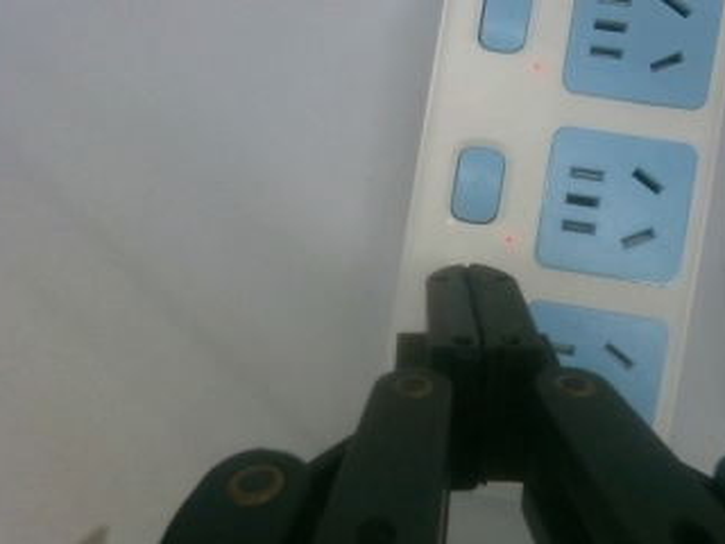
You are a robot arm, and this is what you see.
### In an upside-down mirrored copy of this picture, flipped only top to bottom, which half holds the rounded blue switch button near x=479, y=184: right or left?
A: left
B: right
B

### If one arm comes in from the left edge of the photo and another from the right, which arm is nearer to the white plastic power strip, right or left?
A: right
B: left
A

